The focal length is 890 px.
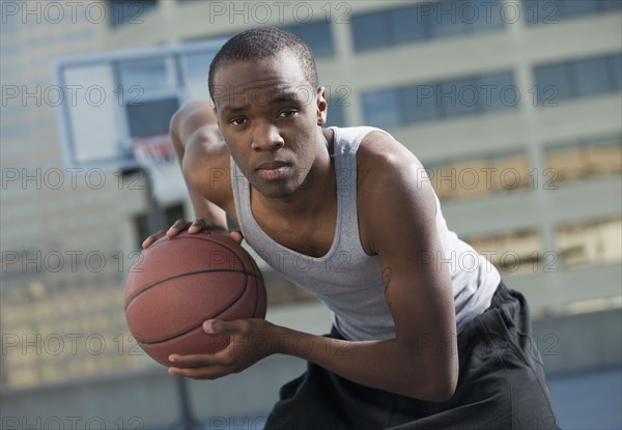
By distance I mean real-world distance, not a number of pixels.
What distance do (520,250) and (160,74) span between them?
14966mm

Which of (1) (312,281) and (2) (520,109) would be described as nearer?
(1) (312,281)

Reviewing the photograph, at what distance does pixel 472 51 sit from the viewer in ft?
72.1

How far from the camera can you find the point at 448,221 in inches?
837

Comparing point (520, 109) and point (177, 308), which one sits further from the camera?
point (520, 109)

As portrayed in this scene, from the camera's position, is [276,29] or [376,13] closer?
[276,29]

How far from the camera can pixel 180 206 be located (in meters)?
22.4

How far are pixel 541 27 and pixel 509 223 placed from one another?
4.93m

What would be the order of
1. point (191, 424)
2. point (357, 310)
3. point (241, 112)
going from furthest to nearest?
point (191, 424), point (357, 310), point (241, 112)

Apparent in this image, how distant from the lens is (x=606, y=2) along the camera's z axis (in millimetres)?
21891

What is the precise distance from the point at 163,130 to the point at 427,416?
19.7 feet

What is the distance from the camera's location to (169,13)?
73.3 feet

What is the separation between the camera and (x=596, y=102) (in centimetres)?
2150

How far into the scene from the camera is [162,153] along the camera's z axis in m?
8.89

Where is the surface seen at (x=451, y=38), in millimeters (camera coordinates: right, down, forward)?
(3496, -4387, 22094)

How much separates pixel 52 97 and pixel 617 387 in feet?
122

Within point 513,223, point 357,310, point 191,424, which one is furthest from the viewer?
point 513,223

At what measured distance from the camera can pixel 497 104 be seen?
72.1 ft

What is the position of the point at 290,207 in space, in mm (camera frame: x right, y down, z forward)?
(-50, -18, 2203)

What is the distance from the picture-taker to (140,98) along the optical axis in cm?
787

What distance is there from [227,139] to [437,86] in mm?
20509

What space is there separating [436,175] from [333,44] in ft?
13.6

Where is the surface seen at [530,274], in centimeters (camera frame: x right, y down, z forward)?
(525, 141, 2125)
